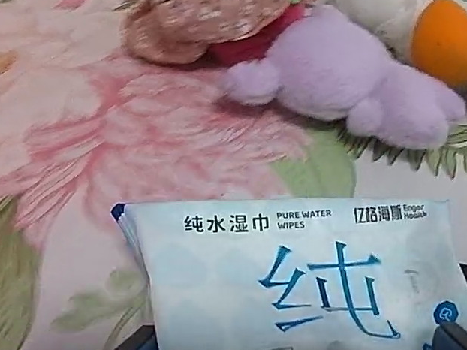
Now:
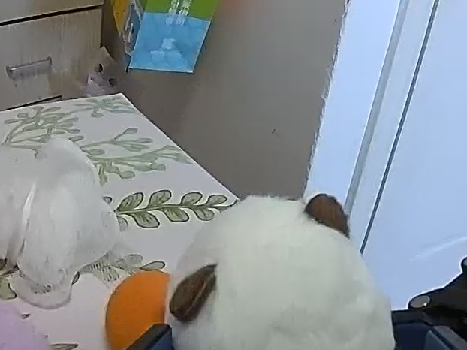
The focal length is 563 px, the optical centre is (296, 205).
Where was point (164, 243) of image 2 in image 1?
out of view
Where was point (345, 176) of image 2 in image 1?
out of view
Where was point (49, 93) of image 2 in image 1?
out of view
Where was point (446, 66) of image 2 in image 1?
out of view
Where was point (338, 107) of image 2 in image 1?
out of view
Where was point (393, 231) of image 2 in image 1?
out of view
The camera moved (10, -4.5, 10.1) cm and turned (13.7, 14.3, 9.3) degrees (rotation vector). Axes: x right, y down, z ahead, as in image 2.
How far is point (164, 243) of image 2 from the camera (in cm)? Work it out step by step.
Same point in image 1: out of view, so can't triangulate
Depth ~ 29.6 cm
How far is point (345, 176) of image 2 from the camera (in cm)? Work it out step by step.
Same point in image 1: out of view, so can't triangulate
Depth ~ 77.9 cm
